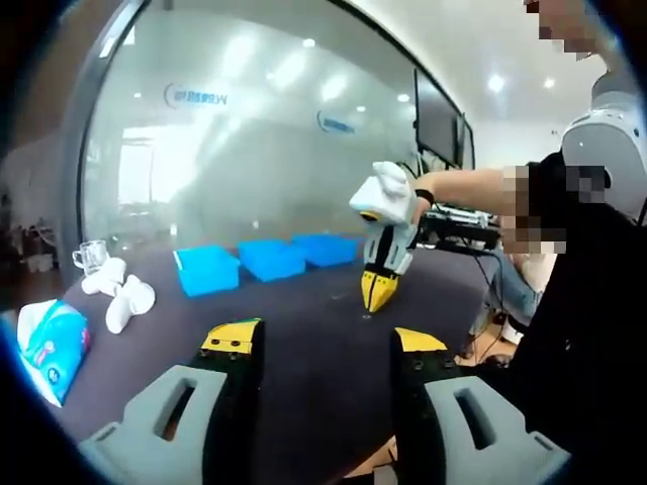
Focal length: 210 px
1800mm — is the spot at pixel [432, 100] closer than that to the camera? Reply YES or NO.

YES.

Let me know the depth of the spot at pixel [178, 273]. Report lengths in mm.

Roughly 408mm.

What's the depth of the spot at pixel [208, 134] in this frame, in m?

Roughly 0.572m.

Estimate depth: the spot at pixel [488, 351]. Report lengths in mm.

Roughly 1012mm.

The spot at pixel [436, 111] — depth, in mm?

Roughly 815mm.

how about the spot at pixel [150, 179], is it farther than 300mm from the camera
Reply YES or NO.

YES.

